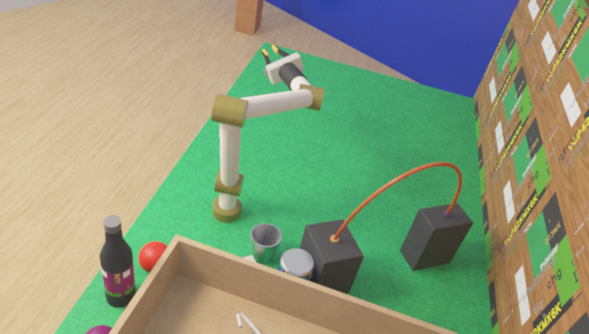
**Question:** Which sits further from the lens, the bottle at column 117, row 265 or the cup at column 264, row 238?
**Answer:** The cup.

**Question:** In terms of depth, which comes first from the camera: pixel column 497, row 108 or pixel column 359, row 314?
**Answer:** Pixel column 359, row 314.

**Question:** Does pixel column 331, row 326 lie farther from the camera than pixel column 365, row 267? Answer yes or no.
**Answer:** No.

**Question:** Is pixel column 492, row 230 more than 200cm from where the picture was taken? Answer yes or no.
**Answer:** No.

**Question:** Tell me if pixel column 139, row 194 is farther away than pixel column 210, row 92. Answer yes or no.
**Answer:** No.

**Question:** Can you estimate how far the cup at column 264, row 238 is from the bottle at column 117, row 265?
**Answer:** Approx. 36.2cm.

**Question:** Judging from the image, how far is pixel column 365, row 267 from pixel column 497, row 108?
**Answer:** Approx. 74.8cm.

